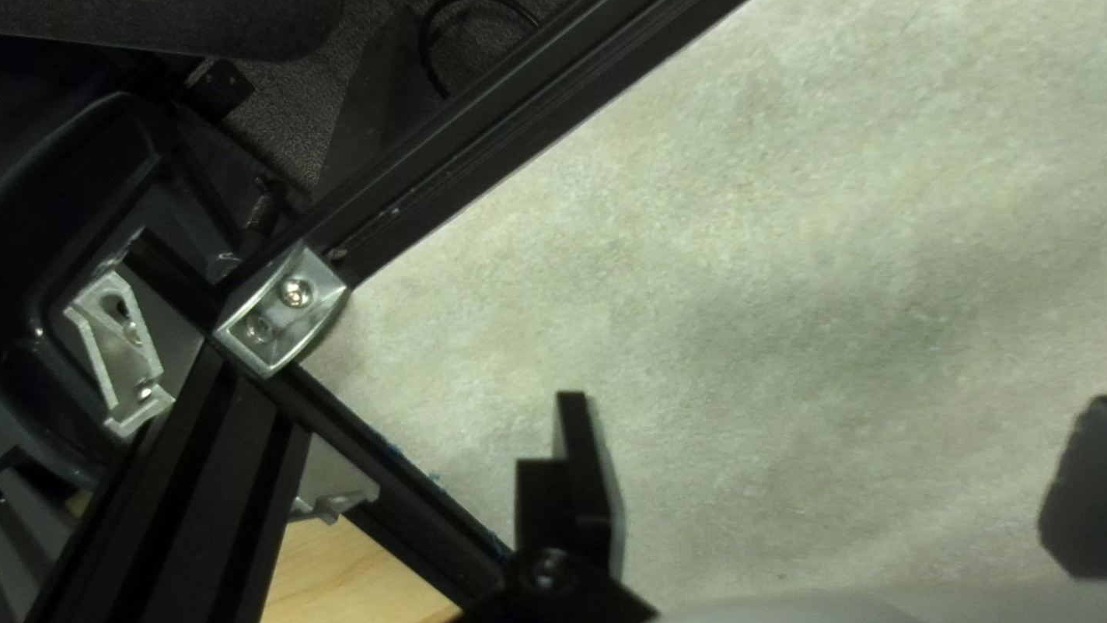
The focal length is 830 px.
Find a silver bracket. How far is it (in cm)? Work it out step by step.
Position in the image: (282, 308)
Edges: (235, 353), (327, 265)
Apparent size = √((327 − 235)² + (353 − 265)²) = 127 px
Real size ≈ 3.4 cm
Depth = focal length × real size ÷ apparent size = 830 × 3.4 ÷ 127 = 22.2 cm
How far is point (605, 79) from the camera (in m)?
0.20
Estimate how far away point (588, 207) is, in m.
0.22
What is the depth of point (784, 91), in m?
0.20
